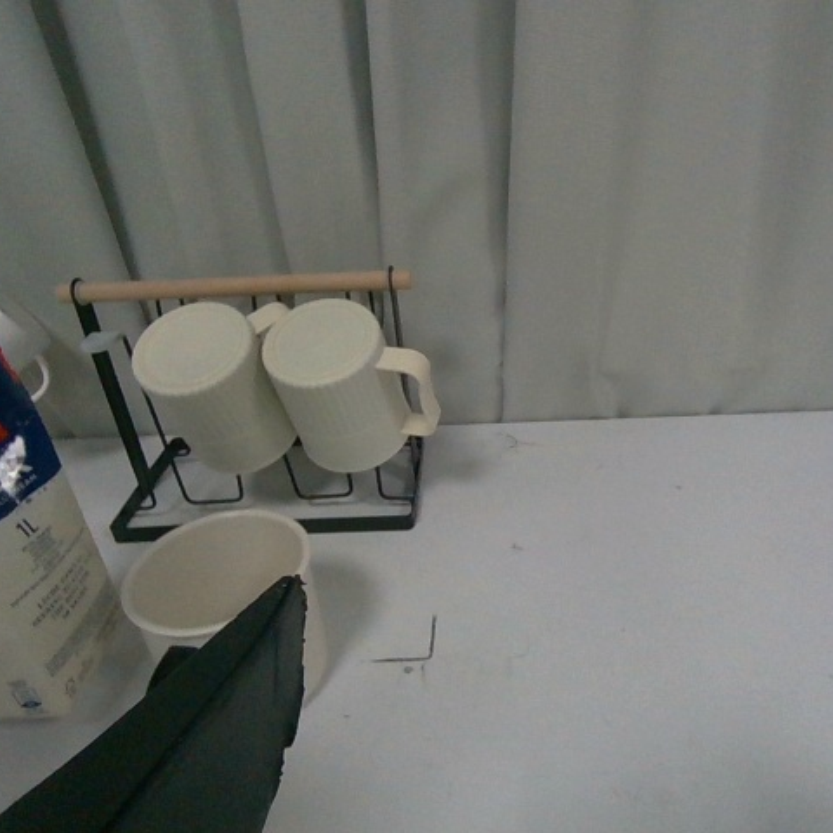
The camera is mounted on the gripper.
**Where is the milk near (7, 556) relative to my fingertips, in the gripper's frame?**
left by 22.4 cm / down by 12.9 cm / forward by 15.3 cm

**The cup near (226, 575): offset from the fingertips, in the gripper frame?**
left by 17.2 cm / down by 21.2 cm / forward by 23.2 cm

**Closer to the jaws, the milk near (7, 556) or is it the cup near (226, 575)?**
the milk

